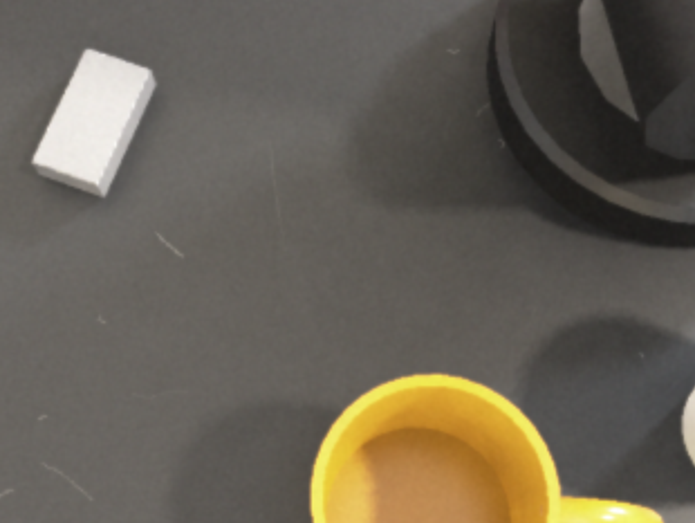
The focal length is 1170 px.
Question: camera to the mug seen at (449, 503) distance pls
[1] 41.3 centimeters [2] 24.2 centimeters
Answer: 1

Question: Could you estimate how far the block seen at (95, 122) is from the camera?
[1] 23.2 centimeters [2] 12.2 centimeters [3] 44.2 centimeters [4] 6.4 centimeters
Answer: 3

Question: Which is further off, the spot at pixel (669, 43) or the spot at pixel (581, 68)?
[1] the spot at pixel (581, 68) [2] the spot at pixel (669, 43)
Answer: 1

